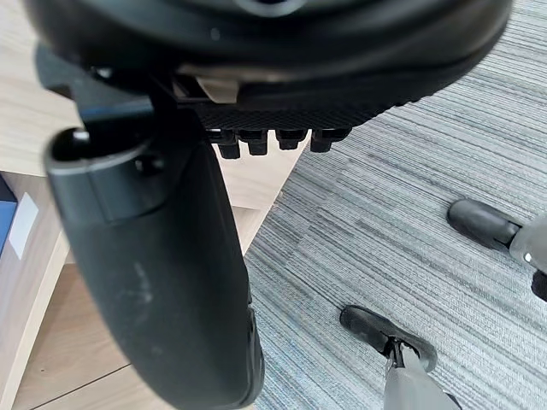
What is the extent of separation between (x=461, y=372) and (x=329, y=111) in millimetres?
630

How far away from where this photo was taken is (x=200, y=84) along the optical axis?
0.176ft

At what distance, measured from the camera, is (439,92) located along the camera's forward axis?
53.8 cm

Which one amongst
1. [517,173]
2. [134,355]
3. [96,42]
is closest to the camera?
[96,42]

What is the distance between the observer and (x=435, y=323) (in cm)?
50.7

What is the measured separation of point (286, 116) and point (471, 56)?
46mm

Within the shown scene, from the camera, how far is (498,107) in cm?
49.4

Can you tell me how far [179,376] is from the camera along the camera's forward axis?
6.7cm

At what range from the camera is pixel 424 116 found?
0.548 m

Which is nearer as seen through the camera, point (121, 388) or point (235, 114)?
point (235, 114)

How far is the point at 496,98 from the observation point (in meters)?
0.497

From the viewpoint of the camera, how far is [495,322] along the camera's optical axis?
1.532 feet

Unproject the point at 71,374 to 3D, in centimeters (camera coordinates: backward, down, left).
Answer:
(-46.4, 30.8, 38.1)

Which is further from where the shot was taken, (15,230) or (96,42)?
(15,230)

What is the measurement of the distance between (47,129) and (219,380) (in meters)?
0.270

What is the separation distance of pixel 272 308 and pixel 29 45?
24.93 inches

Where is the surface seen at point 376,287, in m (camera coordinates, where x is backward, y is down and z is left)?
(-0.559, 0.174, -0.214)

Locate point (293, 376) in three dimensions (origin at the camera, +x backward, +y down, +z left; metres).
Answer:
(-0.619, 0.407, -0.037)

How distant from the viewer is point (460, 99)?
0.522m

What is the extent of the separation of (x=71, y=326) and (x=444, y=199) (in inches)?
31.88

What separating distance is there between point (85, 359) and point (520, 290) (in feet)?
2.726

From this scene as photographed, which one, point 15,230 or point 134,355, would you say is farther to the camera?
point 15,230

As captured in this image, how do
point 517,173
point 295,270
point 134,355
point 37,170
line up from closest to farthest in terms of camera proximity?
1. point 134,355
2. point 37,170
3. point 517,173
4. point 295,270
